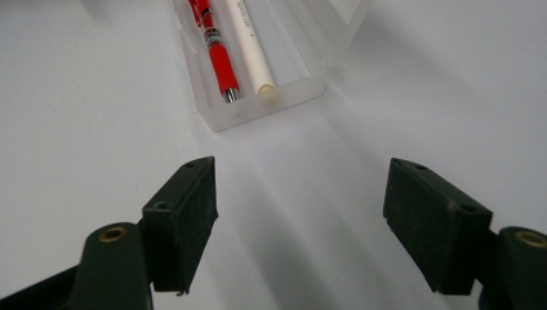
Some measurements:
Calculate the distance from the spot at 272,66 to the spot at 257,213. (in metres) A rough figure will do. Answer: about 0.10 m
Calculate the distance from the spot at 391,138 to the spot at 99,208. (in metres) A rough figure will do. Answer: about 0.16 m
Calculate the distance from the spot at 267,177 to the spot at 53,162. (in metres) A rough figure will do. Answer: about 0.13 m
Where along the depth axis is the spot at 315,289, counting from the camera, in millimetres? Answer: about 115 mm
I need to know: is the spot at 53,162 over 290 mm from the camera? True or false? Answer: false
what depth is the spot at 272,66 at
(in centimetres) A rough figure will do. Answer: about 18 cm
